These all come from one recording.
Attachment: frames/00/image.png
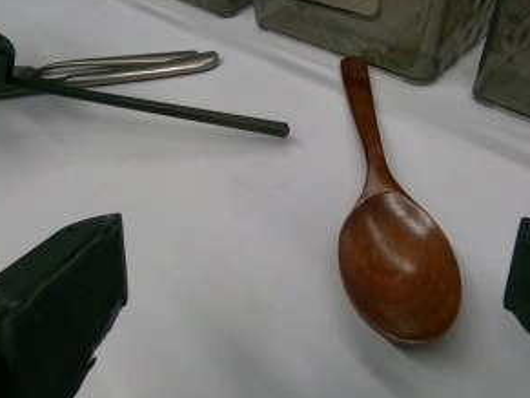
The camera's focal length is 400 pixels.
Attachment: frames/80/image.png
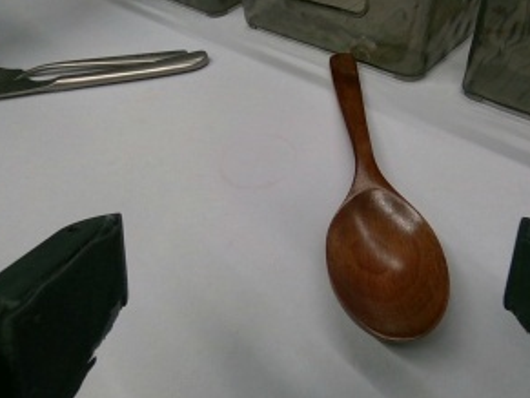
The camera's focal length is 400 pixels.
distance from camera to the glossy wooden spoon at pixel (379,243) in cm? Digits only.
14
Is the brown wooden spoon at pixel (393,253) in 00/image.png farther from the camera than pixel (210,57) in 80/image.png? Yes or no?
No
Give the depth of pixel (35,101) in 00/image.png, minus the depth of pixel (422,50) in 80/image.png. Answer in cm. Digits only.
7
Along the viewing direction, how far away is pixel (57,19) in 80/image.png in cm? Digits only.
38
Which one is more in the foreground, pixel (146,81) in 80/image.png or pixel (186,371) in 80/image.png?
pixel (186,371) in 80/image.png
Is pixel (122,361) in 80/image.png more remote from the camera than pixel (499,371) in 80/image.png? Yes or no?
Yes
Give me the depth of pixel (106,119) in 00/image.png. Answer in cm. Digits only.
25
